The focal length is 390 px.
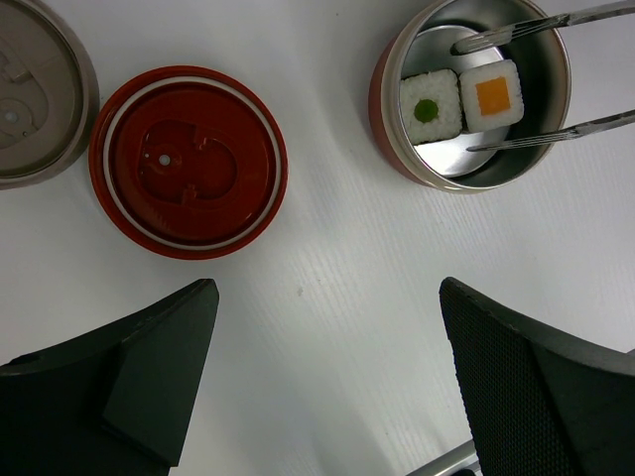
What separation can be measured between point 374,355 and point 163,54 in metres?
0.255

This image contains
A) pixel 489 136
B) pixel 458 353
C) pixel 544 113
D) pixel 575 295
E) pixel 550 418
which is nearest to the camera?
pixel 550 418

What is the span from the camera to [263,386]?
29.1cm

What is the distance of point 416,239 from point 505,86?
0.382 ft

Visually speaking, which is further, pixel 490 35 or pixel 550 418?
pixel 490 35

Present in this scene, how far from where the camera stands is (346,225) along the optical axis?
27.7 cm

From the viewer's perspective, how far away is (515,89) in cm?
24.6

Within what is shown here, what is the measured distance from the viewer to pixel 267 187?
0.254m

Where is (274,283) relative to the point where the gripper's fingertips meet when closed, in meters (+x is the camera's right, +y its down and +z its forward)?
(-0.035, 0.012, 0.127)

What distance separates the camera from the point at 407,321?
301mm

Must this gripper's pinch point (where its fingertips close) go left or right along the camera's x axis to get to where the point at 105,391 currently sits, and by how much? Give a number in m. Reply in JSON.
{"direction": "left", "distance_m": 0.045}

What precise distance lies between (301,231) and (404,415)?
17.8 centimetres

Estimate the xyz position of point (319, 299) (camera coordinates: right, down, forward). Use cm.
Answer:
(-0.2, 4.5, 28.5)

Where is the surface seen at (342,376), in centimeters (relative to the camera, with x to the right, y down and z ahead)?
(1.6, 10.7, 30.1)

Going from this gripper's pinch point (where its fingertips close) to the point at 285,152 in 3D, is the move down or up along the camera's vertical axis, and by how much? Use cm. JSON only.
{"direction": "up", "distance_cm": 7.5}

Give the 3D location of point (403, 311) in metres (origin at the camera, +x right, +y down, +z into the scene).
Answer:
(0.062, 0.056, 0.299)

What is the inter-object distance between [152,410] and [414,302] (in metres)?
0.232

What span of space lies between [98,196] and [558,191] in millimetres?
327

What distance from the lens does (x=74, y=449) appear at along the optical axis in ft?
0.231

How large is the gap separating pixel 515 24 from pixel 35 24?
0.276 m

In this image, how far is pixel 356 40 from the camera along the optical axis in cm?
25.2

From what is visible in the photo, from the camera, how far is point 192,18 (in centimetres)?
23.3

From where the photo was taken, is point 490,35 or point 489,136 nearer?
point 490,35

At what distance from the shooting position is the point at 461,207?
289 millimetres

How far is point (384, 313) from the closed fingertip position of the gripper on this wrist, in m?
0.159

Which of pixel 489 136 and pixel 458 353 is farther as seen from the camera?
pixel 489 136

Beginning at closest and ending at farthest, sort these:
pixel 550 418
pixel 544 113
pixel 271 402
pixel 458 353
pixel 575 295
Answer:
1. pixel 550 418
2. pixel 458 353
3. pixel 544 113
4. pixel 271 402
5. pixel 575 295
